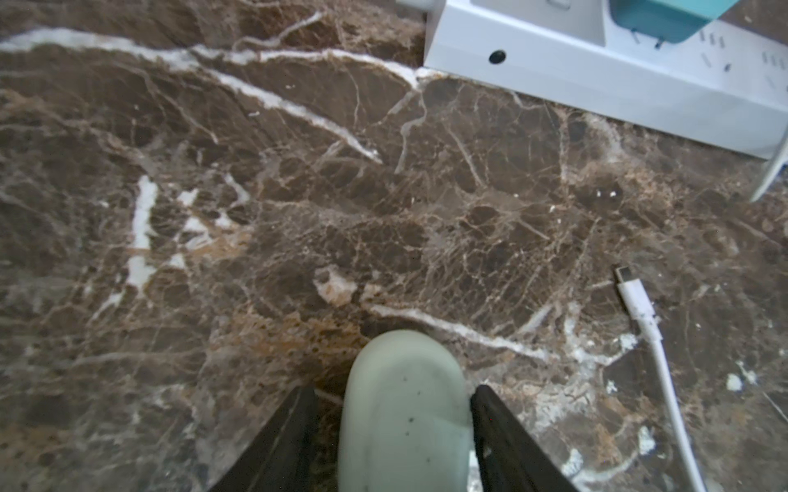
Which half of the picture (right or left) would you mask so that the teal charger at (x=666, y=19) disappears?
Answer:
right
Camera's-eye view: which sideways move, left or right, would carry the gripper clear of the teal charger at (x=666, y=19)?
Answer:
left
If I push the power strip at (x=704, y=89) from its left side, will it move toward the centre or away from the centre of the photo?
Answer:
away from the centre
